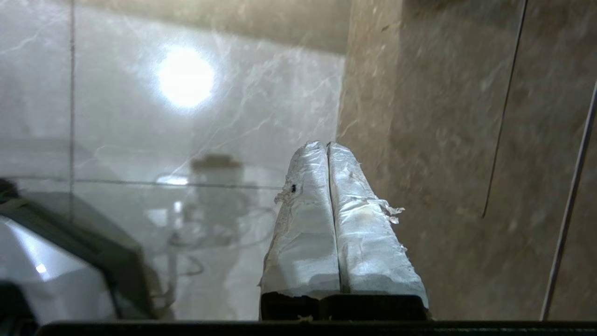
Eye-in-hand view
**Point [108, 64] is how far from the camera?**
about 23.4 inches

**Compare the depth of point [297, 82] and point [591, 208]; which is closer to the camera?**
point [591, 208]

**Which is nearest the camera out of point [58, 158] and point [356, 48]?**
point [58, 158]

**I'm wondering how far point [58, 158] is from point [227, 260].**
about 16.3 inches

